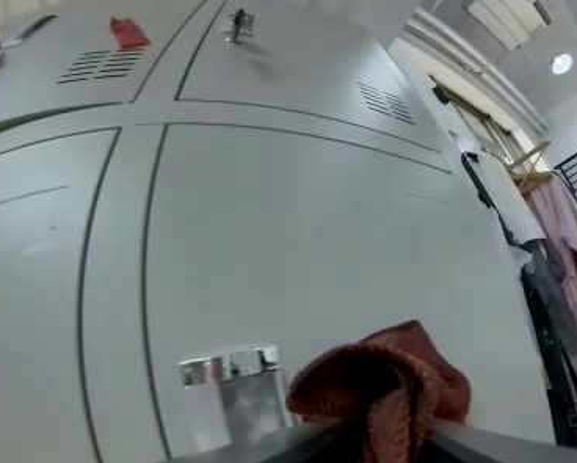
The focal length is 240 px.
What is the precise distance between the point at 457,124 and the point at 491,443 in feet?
7.217

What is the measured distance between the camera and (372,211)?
15.9 centimetres

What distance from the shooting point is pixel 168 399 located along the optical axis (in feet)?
0.267

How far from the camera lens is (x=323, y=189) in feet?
0.520

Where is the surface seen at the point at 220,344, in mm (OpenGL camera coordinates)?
(-32, -46, -97)

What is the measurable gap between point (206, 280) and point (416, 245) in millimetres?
135

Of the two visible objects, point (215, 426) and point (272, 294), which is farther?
point (272, 294)

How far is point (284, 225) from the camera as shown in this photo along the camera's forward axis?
0.137m

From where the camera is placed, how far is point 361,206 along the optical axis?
0.520 ft

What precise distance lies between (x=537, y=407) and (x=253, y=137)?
1.062 ft

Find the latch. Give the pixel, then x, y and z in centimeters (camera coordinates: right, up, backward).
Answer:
[231,386], at (-2.8, -6.2, -8.8)

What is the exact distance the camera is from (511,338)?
0.414 ft

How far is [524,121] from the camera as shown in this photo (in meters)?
3.415

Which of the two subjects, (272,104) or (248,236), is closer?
(248,236)

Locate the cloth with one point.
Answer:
(383,386)

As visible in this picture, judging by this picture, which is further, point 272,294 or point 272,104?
point 272,104

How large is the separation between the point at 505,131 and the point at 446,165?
5845mm

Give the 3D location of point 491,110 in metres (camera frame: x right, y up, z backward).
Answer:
(3.546, 2.612, -3.412)

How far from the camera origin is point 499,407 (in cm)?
9.2
